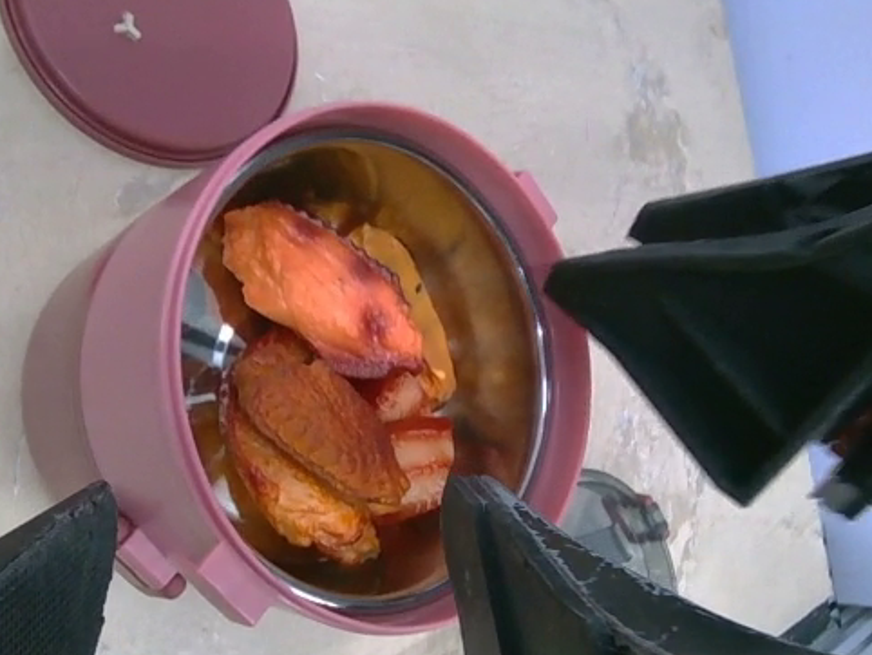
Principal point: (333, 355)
In centimetres, what are the coordinates of the dark-red disc lid in a camera-aligned frame (x forward, y left, z up) whose origin is the gripper's fingertip point?
Answer: (19.9, 7.4, 17.0)
If the gripper's fingertips are the origin and the axes are the camera's (x forward, y left, z up), what are the food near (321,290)'s coordinates in centimetres?
Answer: (9.1, -0.4, 4.4)
